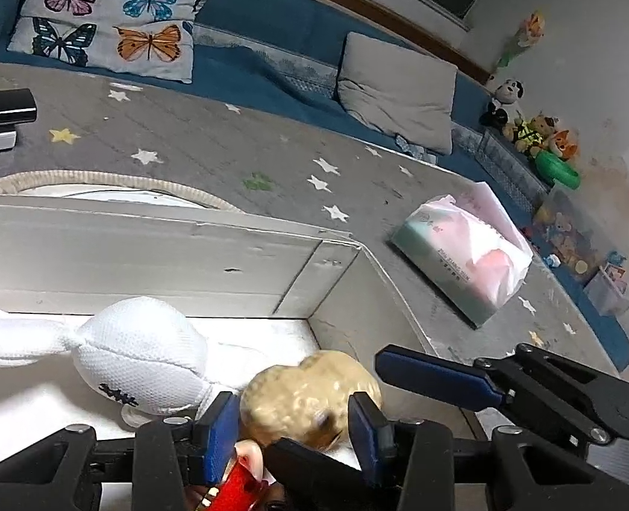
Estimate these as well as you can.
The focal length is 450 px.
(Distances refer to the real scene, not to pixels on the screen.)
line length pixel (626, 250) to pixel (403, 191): 180.9 centimetres
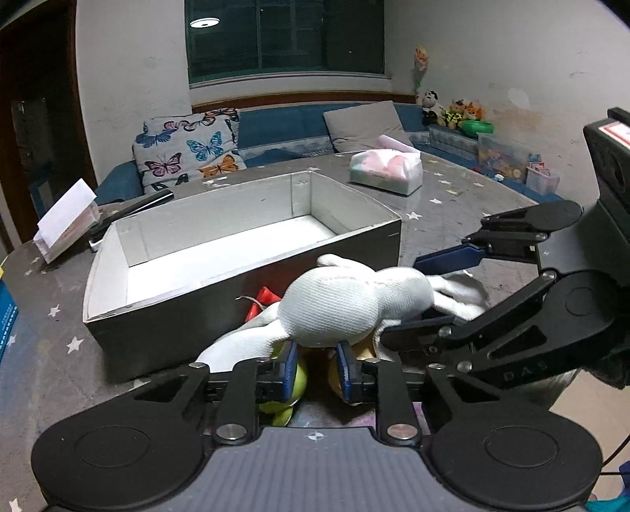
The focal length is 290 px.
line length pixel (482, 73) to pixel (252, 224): 241.1 centimetres
